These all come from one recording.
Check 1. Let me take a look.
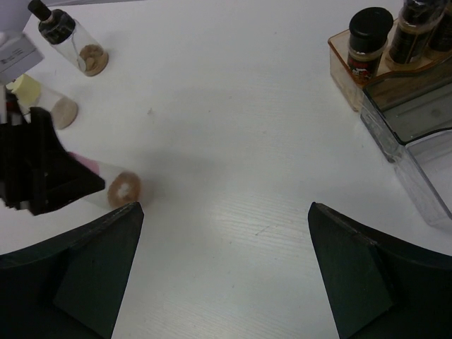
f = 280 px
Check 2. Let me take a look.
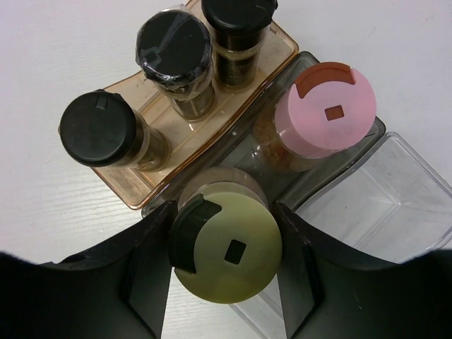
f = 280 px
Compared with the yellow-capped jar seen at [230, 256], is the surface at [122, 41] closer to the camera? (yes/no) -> no
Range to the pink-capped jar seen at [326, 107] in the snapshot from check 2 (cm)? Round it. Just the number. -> 14
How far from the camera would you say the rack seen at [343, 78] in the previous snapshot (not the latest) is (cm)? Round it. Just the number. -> 34
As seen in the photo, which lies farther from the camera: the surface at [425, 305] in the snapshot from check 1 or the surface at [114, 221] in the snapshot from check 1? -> surface at [114, 221] in the snapshot from check 1
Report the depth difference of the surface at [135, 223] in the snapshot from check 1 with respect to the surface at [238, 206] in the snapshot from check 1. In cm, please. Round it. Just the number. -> -23
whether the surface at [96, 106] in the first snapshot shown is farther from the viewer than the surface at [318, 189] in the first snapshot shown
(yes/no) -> yes
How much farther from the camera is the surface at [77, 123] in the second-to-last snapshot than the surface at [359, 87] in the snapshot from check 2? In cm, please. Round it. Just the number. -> 38
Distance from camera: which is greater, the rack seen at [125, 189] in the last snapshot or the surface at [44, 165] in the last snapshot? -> surface at [44, 165] in the last snapshot
